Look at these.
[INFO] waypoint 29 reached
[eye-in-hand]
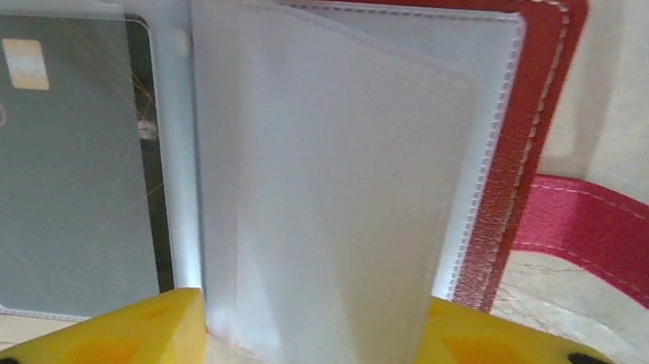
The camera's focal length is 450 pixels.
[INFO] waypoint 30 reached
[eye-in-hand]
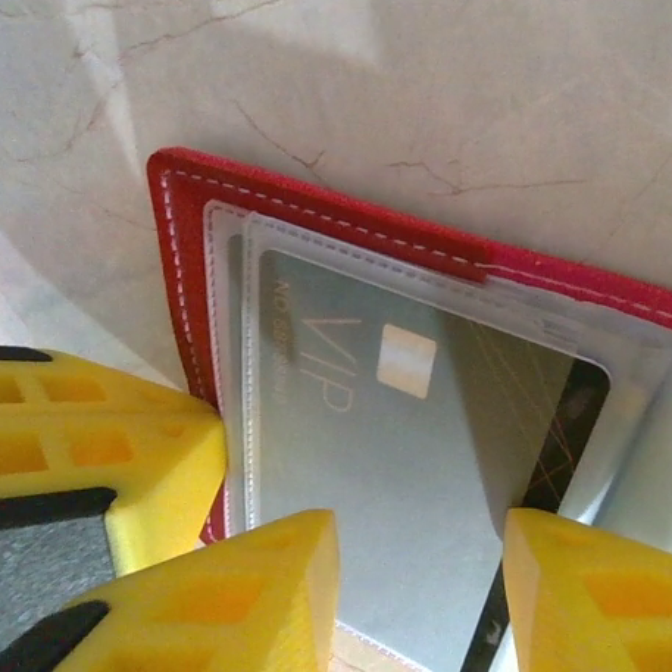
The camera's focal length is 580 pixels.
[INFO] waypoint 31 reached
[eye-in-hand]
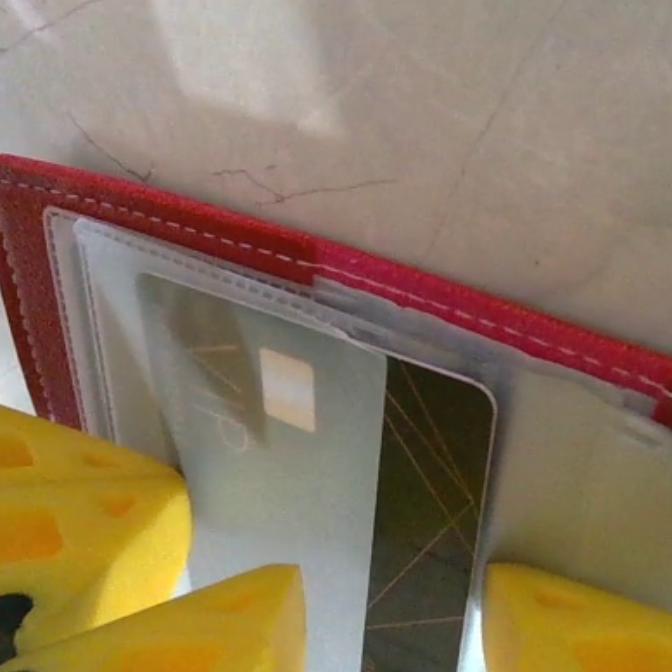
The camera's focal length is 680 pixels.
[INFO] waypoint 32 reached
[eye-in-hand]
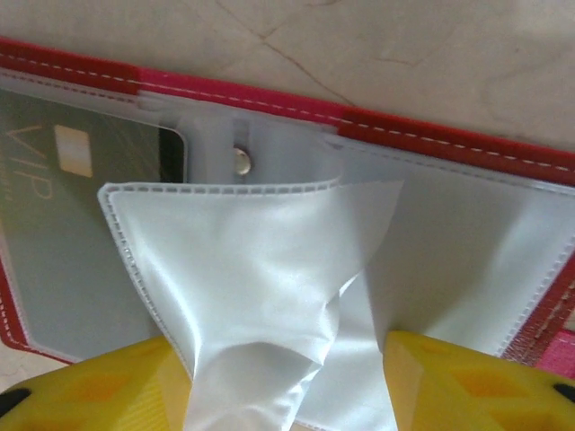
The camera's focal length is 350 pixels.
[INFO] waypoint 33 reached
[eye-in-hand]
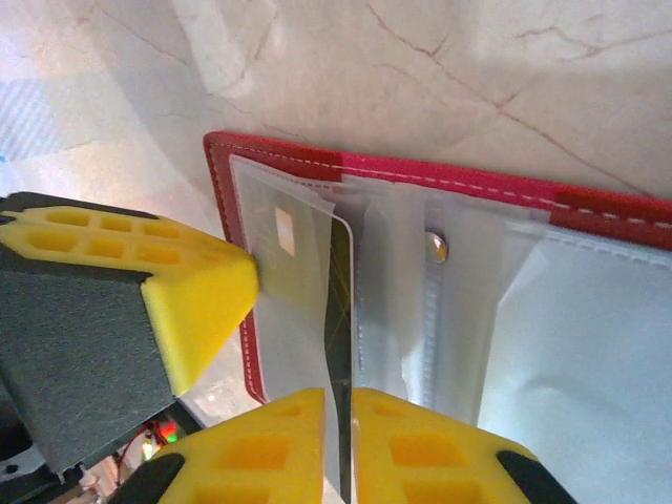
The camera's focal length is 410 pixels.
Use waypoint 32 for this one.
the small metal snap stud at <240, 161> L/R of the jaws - Left
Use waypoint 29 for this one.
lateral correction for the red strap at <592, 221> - Right
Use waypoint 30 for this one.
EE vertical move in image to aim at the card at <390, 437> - Up
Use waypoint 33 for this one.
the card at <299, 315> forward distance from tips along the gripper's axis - 3 centimeters
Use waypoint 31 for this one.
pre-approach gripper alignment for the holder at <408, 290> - Right 0 centimeters / up 4 centimeters
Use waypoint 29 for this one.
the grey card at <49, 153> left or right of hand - Left
